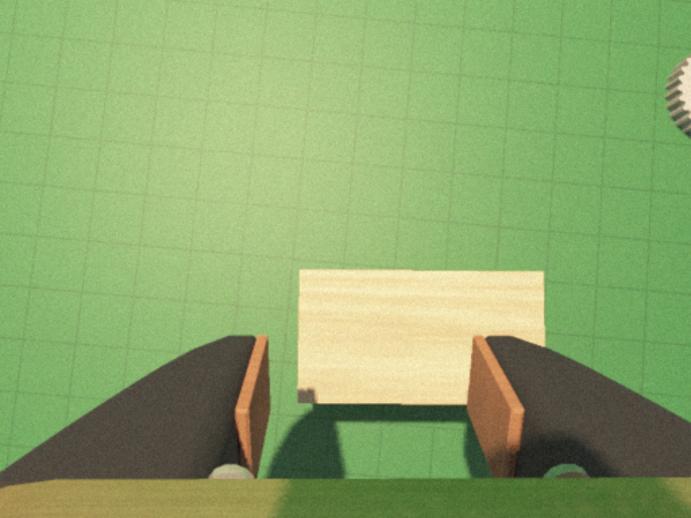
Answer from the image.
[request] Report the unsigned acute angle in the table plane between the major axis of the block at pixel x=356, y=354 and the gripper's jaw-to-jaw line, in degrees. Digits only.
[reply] 0
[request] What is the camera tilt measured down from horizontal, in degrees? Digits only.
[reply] 86
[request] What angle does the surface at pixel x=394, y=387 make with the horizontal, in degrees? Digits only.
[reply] 0
